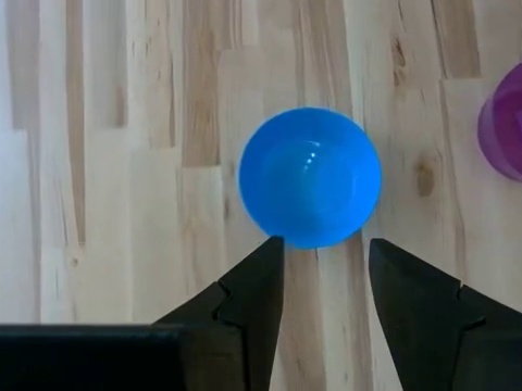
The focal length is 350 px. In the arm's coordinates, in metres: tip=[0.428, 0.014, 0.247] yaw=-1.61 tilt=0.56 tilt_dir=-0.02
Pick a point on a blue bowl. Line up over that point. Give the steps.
Blue bowl: at (310, 168)
Spot straight below the gripper: (312, 269)
Gap right in the image ≈ -0.001 m
Gap up in the image ≈ 0.095 m
Image right, in the arm's axes = (cos(yaw), sin(yaw)) = (cos(-1.61), sin(-1.61)) = (-0.039, -0.999)
Image up, in the arm's axes = (-sin(yaw), cos(yaw)) = (0.999, -0.039)
Move = gap right * image right + gap up * image up = -0.001 * (-0.039, -0.999) + 0.095 * (0.999, -0.039) = (0.095, -0.003) m
Target = tip + move = (0.428, 0.014) + (0.095, -0.003) = (0.523, 0.011) m
Distance to move = sqrt(0.095^2 + (-0.003)^2) = 0.095 m
Lined up to begin with (within 0.02 m)? 0.095 >= 0.02, so no
